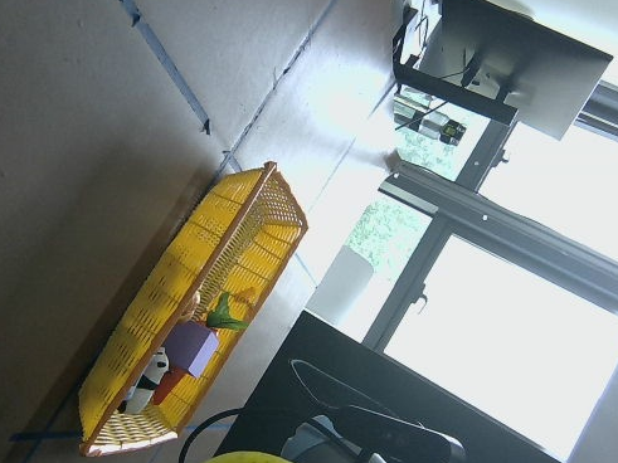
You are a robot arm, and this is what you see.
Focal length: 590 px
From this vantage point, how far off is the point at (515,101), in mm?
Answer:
Maybe 1353 millimeters.
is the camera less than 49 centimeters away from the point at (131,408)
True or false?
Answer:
False.
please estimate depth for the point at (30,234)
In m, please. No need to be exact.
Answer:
The depth is 0.49 meters.
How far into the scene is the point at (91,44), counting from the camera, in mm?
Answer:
449 millimeters from the camera.
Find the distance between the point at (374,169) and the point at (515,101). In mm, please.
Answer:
Somewhere around 349 millimeters.
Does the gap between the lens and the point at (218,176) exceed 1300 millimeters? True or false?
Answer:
False.
